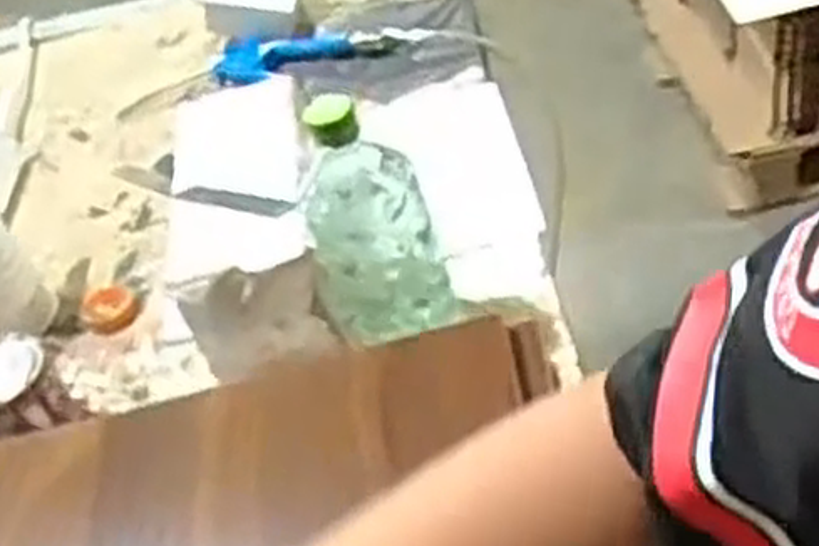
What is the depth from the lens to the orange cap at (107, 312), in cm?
96.7
